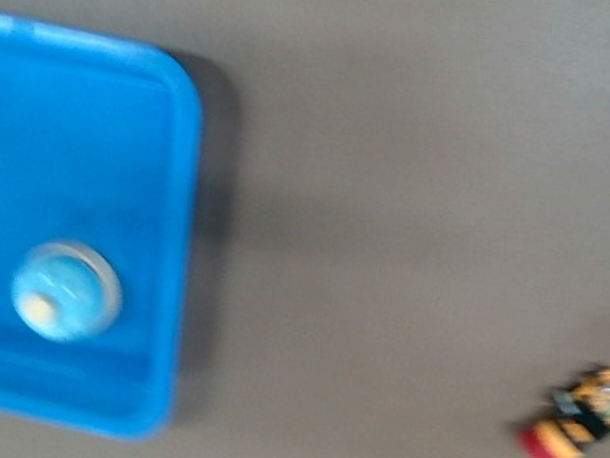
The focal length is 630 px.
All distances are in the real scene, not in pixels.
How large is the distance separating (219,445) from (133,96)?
254 mm

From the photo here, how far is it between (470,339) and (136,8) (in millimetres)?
292

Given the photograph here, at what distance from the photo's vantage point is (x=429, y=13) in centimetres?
35.6

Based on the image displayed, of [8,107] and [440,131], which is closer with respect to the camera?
[440,131]

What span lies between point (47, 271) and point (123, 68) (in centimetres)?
13.6

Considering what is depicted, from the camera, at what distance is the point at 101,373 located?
1.518ft

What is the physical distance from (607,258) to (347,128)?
17.9 cm

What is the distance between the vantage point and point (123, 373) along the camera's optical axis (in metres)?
0.46

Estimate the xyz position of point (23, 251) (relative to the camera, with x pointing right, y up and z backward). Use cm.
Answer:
(-19.3, -1.6, -45.0)

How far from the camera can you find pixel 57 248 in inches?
16.98

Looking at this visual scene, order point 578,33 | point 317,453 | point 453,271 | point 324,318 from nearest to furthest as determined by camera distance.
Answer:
point 578,33 < point 453,271 < point 324,318 < point 317,453

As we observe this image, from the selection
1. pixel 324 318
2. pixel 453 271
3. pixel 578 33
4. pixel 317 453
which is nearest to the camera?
pixel 578 33

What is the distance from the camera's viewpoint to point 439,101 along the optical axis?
367 mm

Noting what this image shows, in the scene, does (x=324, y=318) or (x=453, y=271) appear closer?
(x=453, y=271)

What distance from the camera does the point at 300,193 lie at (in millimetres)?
400

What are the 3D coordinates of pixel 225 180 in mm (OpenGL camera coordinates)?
(-49, 31, -408)

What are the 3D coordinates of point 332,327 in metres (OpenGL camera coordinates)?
(0.019, -0.067, -0.420)

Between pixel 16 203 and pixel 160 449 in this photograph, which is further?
pixel 160 449

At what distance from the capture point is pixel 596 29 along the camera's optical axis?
33.8cm

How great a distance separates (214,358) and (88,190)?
14.1 cm

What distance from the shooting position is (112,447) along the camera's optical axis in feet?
1.59

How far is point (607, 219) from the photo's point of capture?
1.192 ft

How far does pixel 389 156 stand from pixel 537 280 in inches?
4.82
